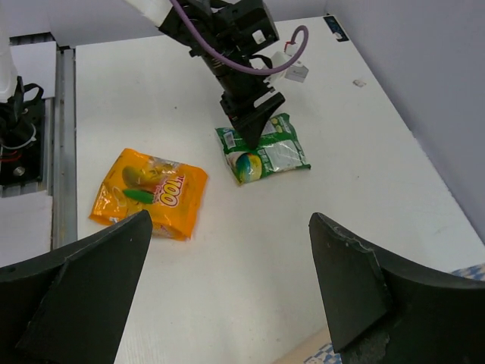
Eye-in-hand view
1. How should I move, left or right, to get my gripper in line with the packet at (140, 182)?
left
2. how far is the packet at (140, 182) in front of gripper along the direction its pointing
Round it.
about 0.24 metres
